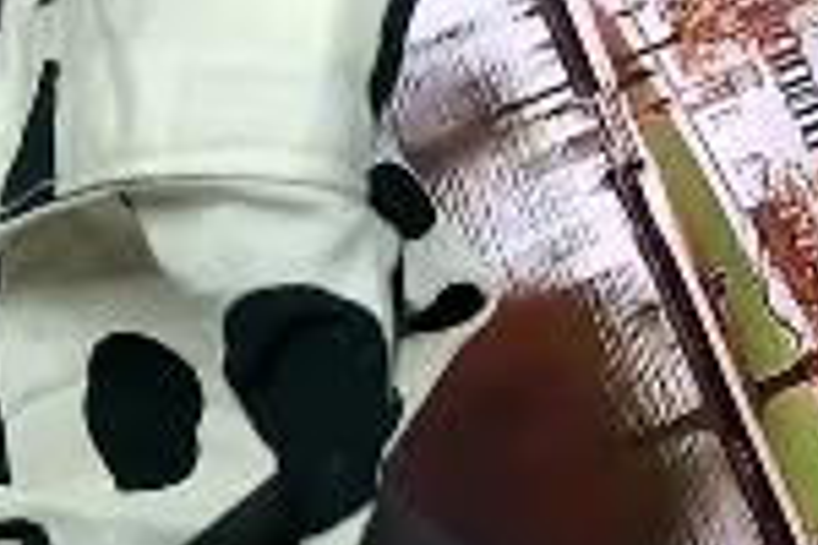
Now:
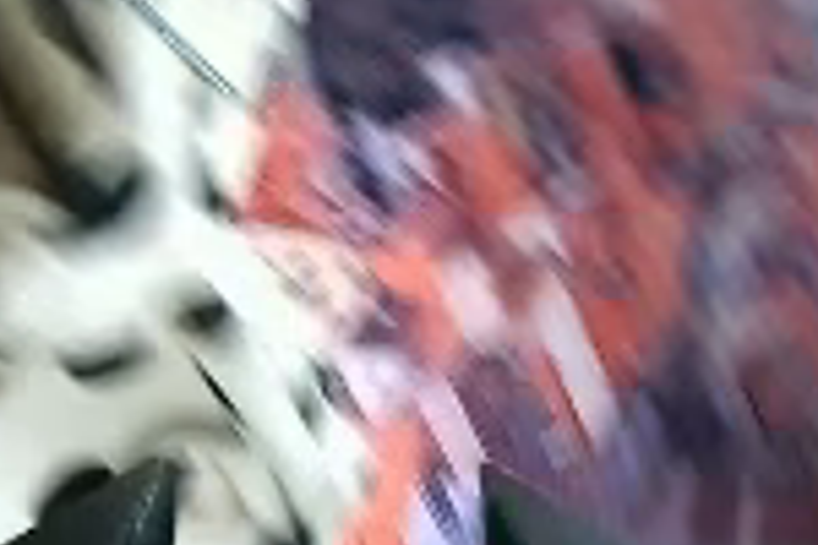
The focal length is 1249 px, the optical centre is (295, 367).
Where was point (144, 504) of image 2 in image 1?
on the gripper
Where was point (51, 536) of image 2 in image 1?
on the gripper
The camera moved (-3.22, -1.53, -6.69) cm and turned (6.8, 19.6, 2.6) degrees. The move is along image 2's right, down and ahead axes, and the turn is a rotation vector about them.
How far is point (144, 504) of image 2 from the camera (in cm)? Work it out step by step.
Match in image 1: it moves with the camera, so can't triangulate
Estimated depth ≈ 14.9 cm
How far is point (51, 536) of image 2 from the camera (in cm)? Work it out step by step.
Match in image 1: it moves with the camera, so can't triangulate
Estimated depth ≈ 13.5 cm
